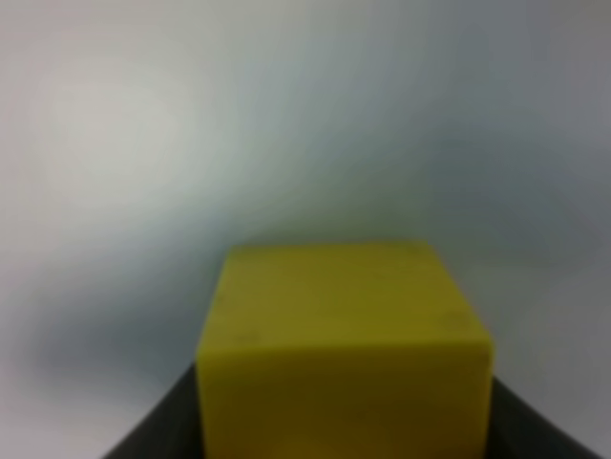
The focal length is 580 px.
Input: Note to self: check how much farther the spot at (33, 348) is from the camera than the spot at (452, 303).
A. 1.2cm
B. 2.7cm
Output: B
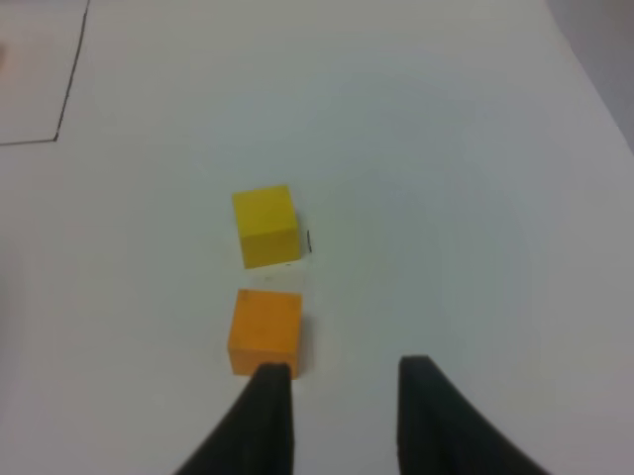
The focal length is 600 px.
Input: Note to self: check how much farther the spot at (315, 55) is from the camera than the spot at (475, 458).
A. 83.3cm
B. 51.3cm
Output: B
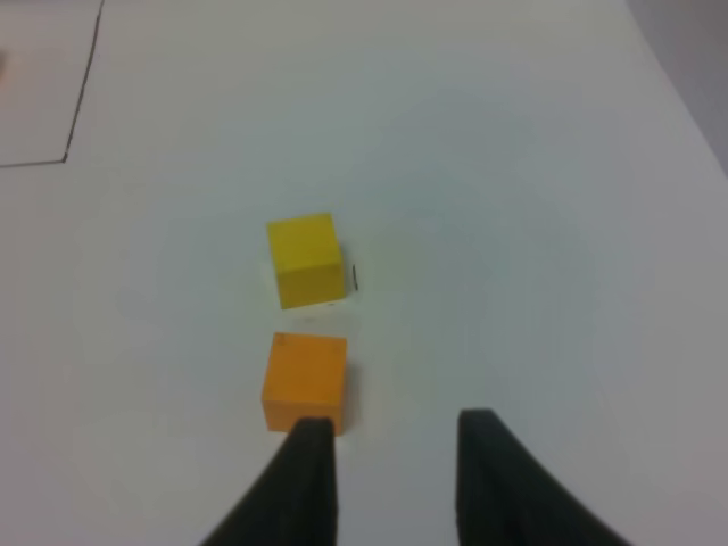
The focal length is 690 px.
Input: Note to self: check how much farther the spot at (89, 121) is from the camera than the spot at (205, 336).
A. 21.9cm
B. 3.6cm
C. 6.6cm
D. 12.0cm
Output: D
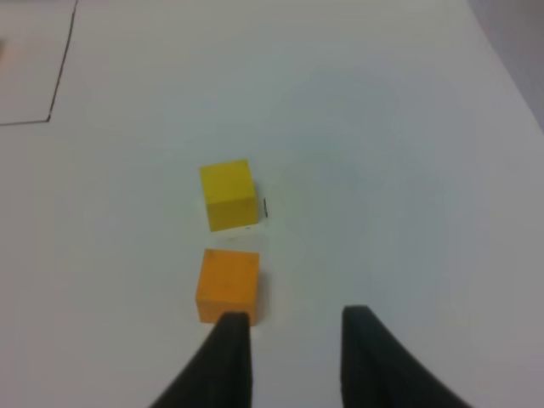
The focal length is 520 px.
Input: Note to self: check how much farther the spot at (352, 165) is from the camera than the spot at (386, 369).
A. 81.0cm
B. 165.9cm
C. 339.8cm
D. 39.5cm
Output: D
